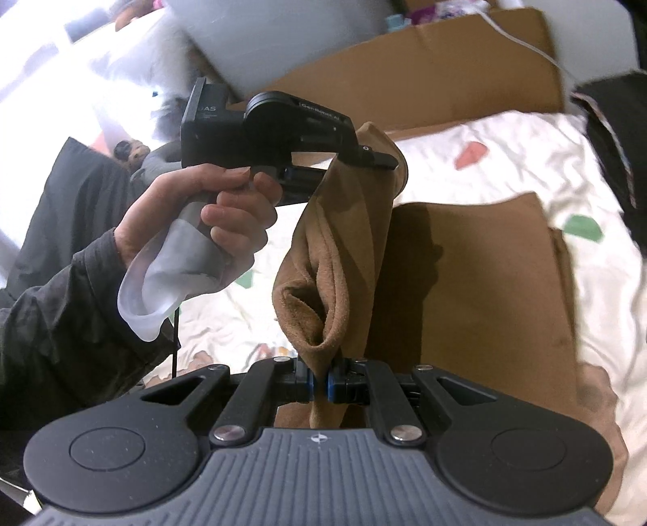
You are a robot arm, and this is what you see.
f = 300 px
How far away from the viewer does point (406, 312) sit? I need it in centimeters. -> I'd say 31.8 cm.
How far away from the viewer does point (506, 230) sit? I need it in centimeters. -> I'd say 29.6 cm.
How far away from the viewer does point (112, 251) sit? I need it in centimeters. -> I'd say 18.2 cm.
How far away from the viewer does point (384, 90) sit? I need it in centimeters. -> I'd say 55.3 cm.
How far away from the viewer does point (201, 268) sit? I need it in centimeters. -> I'd say 18.6 cm.
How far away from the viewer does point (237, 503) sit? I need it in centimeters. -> I'd say 3.6 cm.
